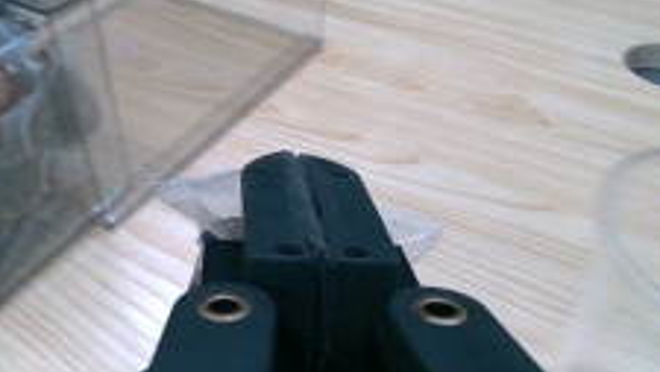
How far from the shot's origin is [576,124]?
349 millimetres

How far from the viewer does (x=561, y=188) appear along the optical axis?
313mm

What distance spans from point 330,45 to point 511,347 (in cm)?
34.4

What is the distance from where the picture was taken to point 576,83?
1.235ft

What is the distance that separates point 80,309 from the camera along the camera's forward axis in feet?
0.806

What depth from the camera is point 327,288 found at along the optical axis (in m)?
0.084

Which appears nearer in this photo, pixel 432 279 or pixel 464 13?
pixel 432 279

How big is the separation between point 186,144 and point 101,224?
5.7 centimetres

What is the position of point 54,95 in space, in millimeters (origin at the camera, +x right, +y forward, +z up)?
(-103, 227, 34)

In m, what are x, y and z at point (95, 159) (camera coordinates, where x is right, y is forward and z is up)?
(-0.097, 0.254, 0.011)

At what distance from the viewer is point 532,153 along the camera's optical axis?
1.081ft

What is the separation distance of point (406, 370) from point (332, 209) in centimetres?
3.3

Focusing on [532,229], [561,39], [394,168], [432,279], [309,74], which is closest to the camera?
[432,279]

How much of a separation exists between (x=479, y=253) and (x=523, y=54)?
166 millimetres

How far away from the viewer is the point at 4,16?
0.217m

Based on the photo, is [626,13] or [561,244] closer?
[561,244]

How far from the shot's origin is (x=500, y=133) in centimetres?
34.1
